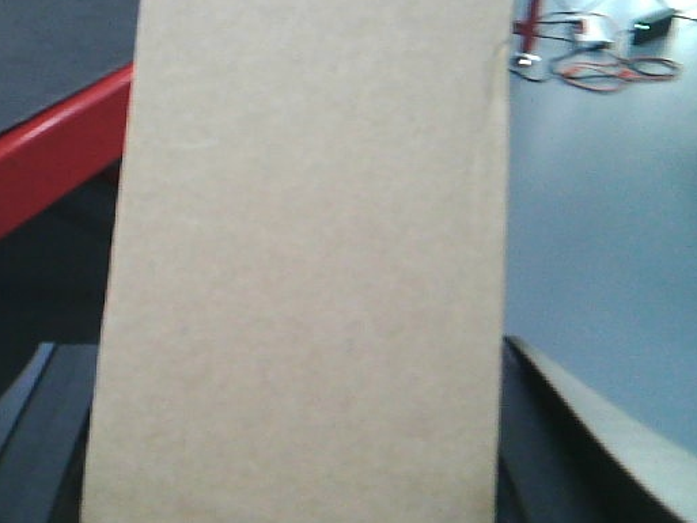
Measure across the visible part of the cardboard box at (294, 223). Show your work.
Actual size ~ 4.9 cm
Endpoints: (118, 217), (505, 231)
Apparent size = sqrt((505 - 118)**2 + (231 - 217)**2) = 387 px
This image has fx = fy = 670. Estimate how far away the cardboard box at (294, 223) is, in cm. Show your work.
Distance = focal length * actual size / apparent size = 670 * 4.9 / 387 = 8.5 cm
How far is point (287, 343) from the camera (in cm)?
8.2
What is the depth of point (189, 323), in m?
0.083
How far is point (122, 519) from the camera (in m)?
0.080
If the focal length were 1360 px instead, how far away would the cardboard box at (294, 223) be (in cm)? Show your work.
Distance = focal length * actual size / apparent size = 1360 * 4.9 / 387 = 17.2 cm
